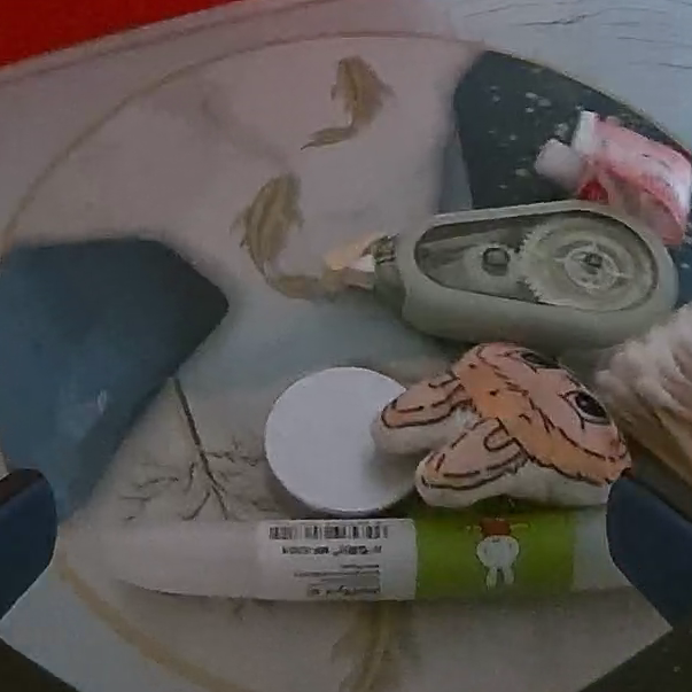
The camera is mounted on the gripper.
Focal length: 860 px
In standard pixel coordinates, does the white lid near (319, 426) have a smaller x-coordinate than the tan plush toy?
yes
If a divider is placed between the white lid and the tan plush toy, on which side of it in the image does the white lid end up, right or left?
left
